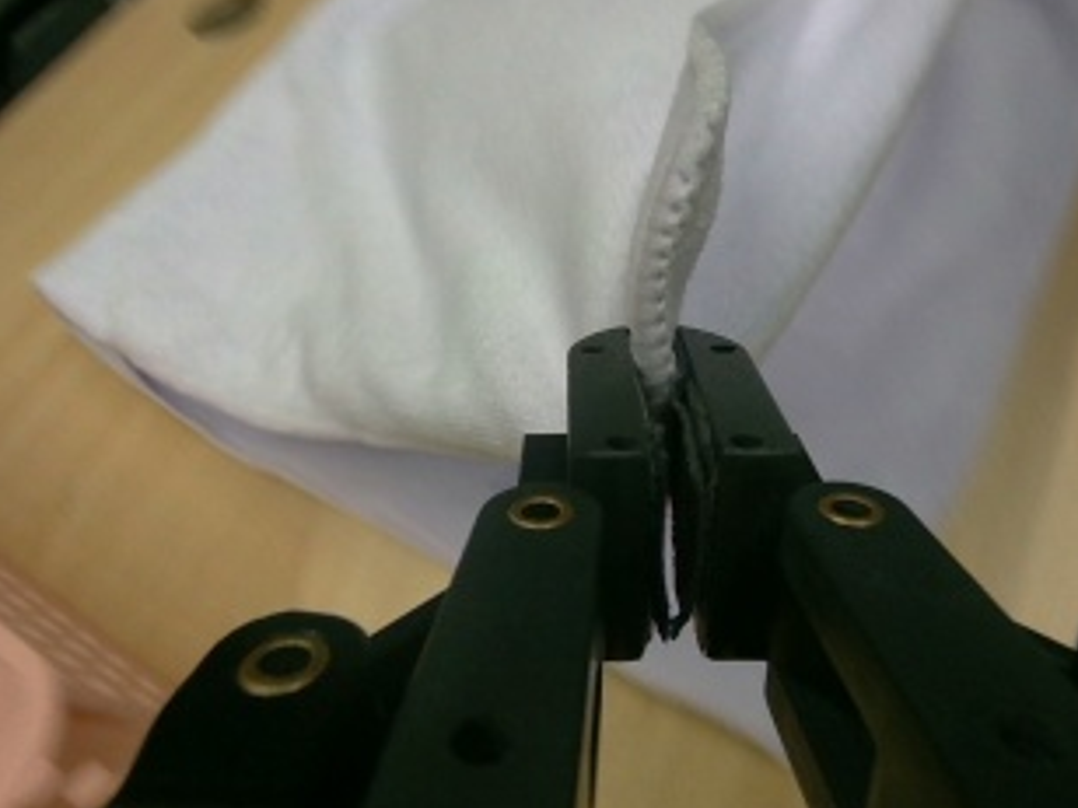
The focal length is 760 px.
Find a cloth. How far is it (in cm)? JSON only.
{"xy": [869, 274], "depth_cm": 26.1}
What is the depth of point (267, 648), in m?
0.062
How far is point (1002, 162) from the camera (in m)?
0.275
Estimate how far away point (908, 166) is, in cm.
28.2
